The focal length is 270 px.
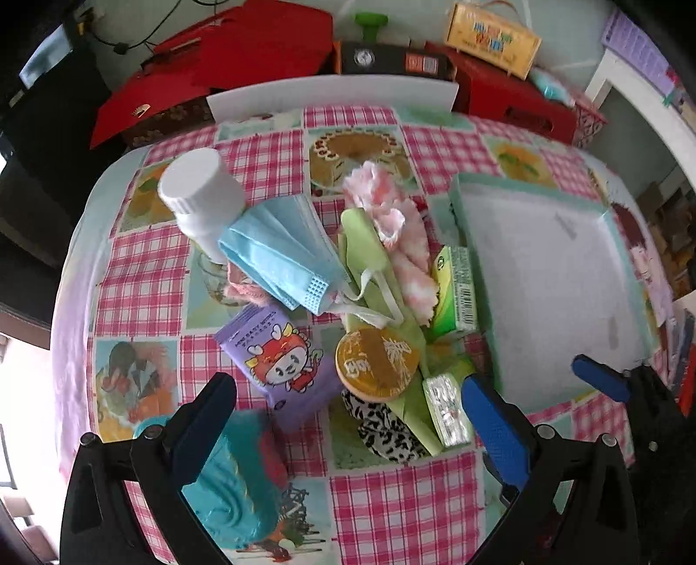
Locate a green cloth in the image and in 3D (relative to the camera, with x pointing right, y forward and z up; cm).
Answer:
(370,260), at (1.6, 18.0, 2.6)

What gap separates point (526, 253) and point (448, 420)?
7.91 inches

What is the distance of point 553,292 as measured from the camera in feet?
0.720

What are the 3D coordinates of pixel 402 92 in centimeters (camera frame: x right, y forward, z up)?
(8.6, 31.9, 32.2)

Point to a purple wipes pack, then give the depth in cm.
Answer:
(278, 360), 17.0 cm

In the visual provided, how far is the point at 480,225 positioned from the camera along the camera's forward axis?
0.241 meters

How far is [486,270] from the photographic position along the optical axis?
22.5cm

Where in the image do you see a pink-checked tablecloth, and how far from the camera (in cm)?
(383, 512), 16.1 cm

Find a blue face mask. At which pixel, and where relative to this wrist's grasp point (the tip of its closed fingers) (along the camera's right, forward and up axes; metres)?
[278, 252], offset (-0.043, 0.035, 0.065)

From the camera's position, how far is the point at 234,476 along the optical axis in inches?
3.92

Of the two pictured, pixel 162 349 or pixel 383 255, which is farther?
pixel 162 349

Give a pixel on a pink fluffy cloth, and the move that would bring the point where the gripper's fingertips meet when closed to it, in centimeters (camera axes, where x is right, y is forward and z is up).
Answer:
(400,226), offset (3.6, 3.8, 8.2)

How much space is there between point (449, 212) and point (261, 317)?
0.206 metres

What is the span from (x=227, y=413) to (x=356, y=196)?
6.38 inches

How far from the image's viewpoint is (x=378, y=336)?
6.51 inches

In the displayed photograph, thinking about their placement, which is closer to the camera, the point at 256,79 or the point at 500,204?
the point at 500,204

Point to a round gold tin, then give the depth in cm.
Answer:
(377, 364), 15.0 cm

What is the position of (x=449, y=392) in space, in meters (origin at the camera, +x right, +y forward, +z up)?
(0.058, 0.138, -0.053)

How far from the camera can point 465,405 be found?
9.9 centimetres

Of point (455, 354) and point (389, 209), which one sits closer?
point (389, 209)

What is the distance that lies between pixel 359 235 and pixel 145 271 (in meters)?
0.224

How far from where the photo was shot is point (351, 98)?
1.071 feet

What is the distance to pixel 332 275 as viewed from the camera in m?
0.169
